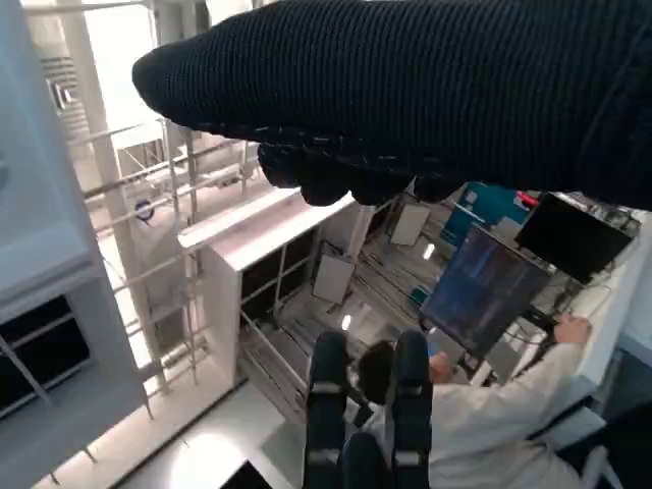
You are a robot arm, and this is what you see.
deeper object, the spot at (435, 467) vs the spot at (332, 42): spot at (435, 467)
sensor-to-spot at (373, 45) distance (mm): 64
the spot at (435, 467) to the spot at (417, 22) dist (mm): 968
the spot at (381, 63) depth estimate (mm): 64
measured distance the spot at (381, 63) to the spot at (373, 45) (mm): 3
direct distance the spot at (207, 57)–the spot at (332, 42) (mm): 25
